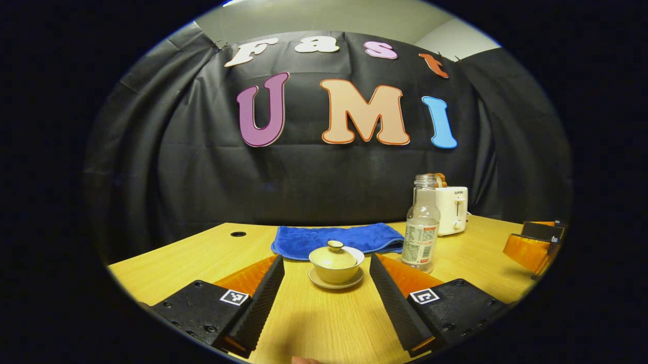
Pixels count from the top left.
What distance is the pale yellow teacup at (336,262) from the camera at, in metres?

0.212 m

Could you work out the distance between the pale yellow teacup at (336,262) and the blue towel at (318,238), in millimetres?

168 mm

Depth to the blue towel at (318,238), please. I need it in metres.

0.375 m

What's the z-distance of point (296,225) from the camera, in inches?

23.7 in

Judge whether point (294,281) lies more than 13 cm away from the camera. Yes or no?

yes

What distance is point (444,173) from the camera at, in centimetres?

56.8 cm

